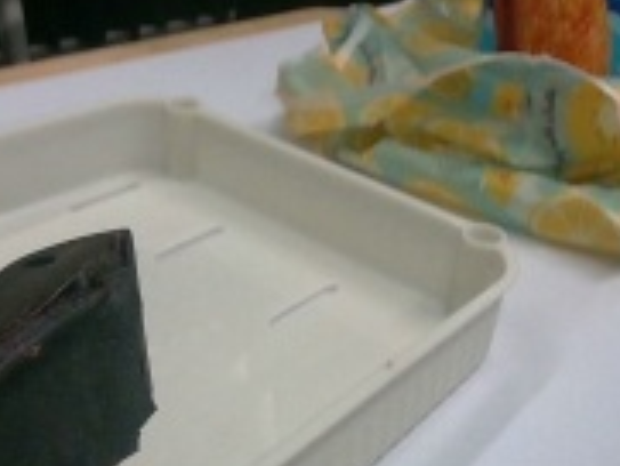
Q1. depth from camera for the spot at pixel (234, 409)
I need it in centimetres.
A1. Somewhere near 24.1 centimetres.

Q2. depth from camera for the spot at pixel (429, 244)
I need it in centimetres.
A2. Somewhere near 28.1 centimetres.

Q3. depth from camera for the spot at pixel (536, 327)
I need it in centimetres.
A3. Somewhere near 27.9 centimetres.

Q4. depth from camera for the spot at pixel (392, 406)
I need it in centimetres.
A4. Somewhere near 21.1 centimetres.

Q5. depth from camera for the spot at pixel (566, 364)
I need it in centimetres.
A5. Somewhere near 26.0 centimetres.

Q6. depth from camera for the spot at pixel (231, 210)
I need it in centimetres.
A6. Somewhere near 34.5 centimetres.

